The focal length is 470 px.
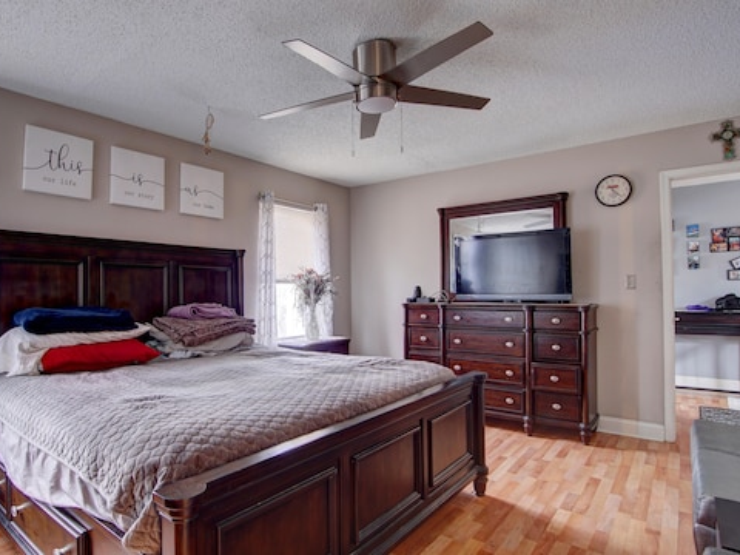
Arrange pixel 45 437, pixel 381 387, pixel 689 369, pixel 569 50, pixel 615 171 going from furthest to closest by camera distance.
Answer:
pixel 689 369
pixel 615 171
pixel 569 50
pixel 381 387
pixel 45 437

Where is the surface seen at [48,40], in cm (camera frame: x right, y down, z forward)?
(-160, -118, 218)

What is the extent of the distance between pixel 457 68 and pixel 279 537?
8.09 ft

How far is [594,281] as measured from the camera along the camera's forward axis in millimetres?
4230

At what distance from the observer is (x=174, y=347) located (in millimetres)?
2950

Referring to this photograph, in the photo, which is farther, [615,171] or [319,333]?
[319,333]

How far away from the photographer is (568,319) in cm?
387

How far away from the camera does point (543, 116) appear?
11.5 feet

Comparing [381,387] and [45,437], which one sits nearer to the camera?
[45,437]

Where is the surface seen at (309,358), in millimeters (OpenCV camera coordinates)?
(-388, 507, 2905)

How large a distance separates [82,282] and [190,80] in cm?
148

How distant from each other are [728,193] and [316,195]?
15.6 feet

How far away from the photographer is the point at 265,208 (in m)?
4.32

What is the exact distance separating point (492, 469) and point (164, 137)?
3.42 m

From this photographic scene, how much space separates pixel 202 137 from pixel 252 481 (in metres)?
3.08

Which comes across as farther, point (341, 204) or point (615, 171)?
point (341, 204)

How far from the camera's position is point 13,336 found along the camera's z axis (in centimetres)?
238

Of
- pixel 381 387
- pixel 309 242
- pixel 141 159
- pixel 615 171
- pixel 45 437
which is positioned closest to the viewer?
pixel 45 437

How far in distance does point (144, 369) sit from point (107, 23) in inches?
68.2

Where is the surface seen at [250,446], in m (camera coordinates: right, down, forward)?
(-0.37, 0.51, 1.39)

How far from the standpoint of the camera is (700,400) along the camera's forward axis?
17.5 ft

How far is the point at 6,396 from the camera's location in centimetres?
195

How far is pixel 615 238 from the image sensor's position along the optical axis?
414 centimetres
